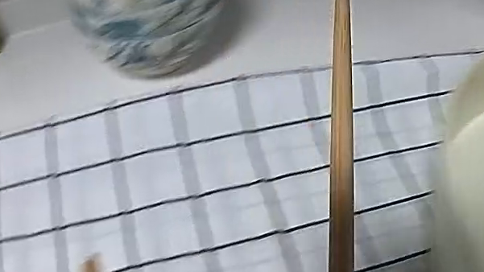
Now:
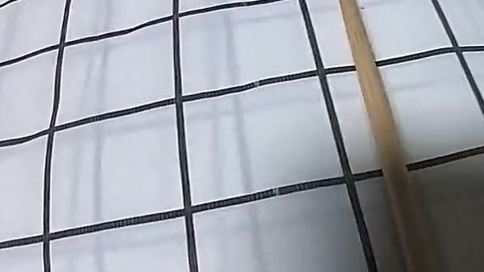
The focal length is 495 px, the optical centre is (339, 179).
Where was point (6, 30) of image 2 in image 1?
out of view
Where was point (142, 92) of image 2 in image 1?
out of view
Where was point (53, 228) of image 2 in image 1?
out of view
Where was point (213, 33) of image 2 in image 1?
out of view
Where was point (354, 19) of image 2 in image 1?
out of view
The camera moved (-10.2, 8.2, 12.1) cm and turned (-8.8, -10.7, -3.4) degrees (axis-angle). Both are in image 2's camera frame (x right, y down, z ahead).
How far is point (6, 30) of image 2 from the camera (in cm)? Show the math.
Same point in image 1: out of view, so can't triangulate
Depth by eye ≈ 16.9 cm
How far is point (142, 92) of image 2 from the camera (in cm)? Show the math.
Same point in image 1: out of view, so can't triangulate
Depth by eye ≈ 15.5 cm
